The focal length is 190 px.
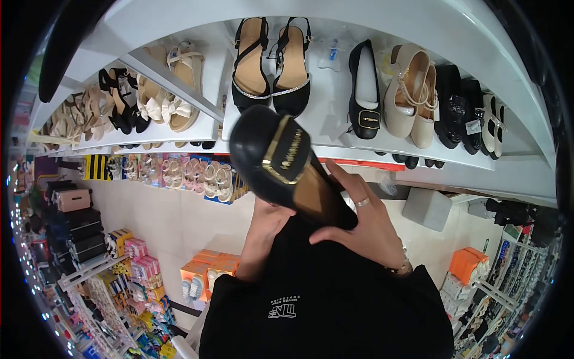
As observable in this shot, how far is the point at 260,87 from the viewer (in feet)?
1.22

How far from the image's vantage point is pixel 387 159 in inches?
30.24

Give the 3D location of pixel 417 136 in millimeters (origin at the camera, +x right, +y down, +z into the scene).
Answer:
(322, -102, 373)

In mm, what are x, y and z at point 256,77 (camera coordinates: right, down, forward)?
(-71, -216, 352)

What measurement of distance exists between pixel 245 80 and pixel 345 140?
0.862 ft

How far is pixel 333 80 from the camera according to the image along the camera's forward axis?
411mm

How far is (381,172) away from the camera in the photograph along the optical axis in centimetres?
138.9

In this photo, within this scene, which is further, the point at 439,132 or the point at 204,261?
the point at 204,261

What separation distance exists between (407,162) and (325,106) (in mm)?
596

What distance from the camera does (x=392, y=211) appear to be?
1.39m

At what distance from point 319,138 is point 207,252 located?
5.069 ft

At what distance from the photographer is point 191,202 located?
5.053 ft

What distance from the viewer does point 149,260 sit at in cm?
143.9

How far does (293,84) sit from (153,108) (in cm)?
35.5

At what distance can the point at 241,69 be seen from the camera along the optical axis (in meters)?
0.34

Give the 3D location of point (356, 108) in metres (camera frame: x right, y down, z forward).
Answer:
(0.149, -0.153, 0.370)

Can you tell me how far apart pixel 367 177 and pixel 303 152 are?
1411mm

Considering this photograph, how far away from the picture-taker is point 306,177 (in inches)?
9.37

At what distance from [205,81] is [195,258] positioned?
1.46m
